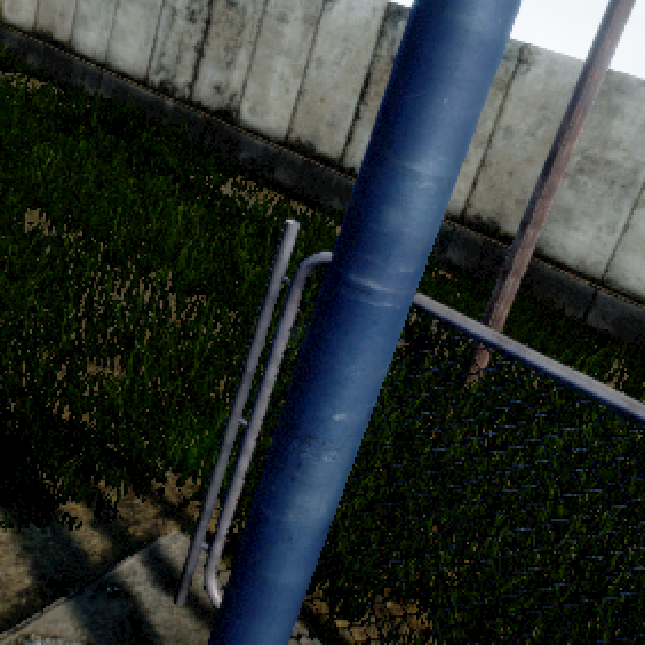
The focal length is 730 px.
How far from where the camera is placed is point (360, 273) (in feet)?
7.50

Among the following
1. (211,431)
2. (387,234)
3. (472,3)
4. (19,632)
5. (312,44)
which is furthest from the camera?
(312,44)

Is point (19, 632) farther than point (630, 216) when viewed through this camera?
No

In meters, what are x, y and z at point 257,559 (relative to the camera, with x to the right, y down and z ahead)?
(-0.23, 0.85, 2.73)

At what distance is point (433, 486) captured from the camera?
5.74 meters

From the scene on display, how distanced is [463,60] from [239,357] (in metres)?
4.99

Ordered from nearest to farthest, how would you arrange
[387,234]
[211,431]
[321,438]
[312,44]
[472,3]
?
[472,3] < [387,234] < [321,438] < [211,431] < [312,44]

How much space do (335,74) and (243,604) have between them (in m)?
11.1

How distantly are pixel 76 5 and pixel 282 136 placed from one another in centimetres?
605

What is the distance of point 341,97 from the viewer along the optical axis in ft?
40.9

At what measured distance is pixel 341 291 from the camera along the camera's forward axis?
234 centimetres

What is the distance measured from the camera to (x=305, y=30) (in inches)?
497

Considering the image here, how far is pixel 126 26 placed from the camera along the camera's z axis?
48.5 ft

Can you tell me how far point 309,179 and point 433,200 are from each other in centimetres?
1113

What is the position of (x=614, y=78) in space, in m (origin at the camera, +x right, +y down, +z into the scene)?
(4.19, -3.51, 10.10)

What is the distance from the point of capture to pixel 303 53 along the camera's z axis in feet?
41.7

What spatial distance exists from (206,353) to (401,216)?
4.26 metres

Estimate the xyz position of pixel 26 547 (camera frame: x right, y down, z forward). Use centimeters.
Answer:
(-170, 128, 440)

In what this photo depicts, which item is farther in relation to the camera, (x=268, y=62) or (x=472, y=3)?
(x=268, y=62)

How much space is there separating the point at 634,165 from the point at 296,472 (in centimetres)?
931

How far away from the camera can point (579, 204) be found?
10711 millimetres

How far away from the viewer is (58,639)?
372 centimetres

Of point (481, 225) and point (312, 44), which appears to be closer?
point (481, 225)
